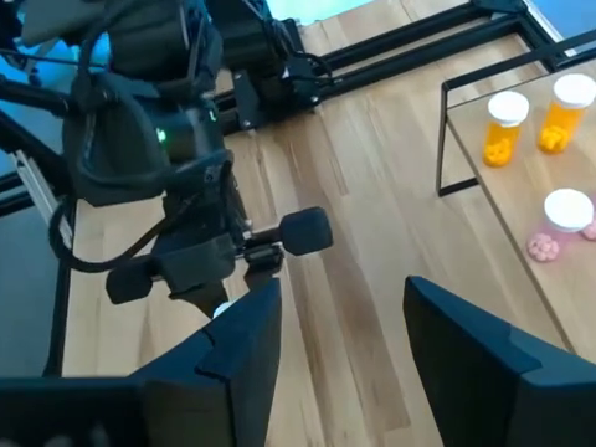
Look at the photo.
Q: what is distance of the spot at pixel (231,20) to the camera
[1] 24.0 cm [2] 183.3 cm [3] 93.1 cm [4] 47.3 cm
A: [4]
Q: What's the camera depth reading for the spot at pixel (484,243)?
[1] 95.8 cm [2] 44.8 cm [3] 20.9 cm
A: [2]
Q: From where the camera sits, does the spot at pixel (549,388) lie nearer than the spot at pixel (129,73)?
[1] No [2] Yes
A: [2]
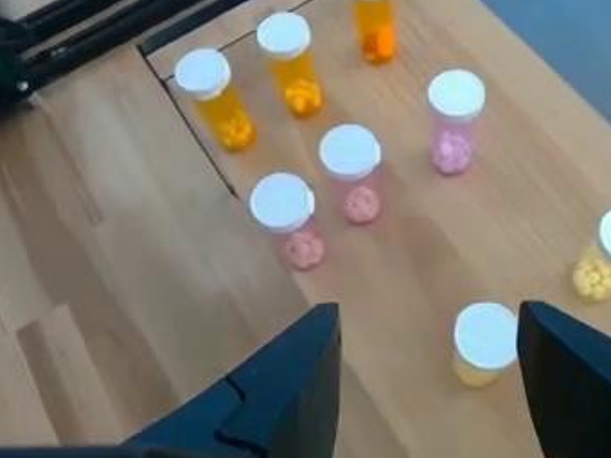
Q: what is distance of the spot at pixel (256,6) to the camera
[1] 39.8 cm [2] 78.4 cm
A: [1]
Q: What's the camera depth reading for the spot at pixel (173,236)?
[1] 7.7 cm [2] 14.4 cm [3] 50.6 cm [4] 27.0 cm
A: [3]
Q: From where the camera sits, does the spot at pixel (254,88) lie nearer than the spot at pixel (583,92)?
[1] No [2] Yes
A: [2]
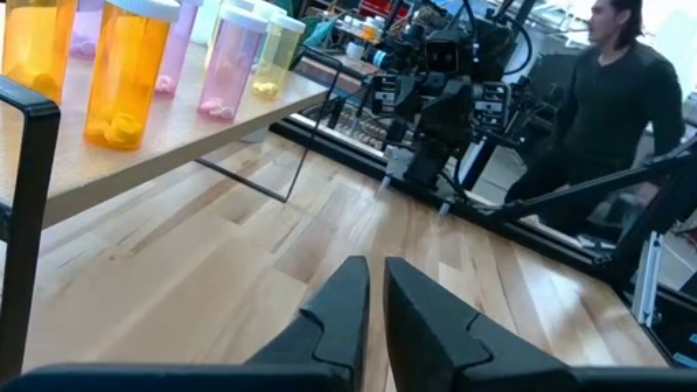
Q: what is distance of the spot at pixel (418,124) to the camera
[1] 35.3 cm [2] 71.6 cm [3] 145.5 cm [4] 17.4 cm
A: [2]
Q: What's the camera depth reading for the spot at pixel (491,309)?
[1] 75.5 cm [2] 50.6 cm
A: [2]
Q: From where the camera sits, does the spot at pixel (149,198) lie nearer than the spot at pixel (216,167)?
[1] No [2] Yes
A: [2]
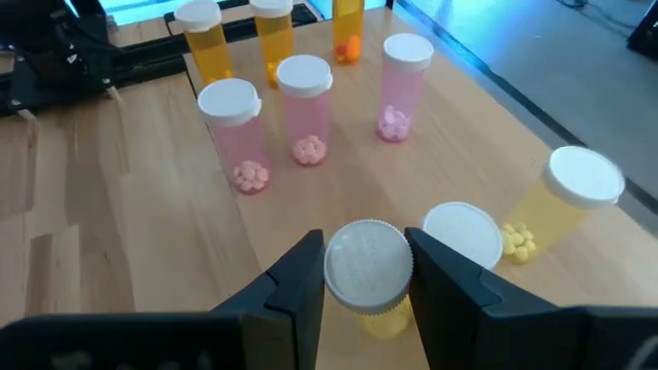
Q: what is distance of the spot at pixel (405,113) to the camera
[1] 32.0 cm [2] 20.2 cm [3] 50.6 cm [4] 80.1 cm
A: [2]
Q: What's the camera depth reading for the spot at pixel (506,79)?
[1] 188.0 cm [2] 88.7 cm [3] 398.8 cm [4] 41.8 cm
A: [1]
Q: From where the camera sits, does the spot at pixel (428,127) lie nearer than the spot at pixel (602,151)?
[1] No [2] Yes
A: [2]
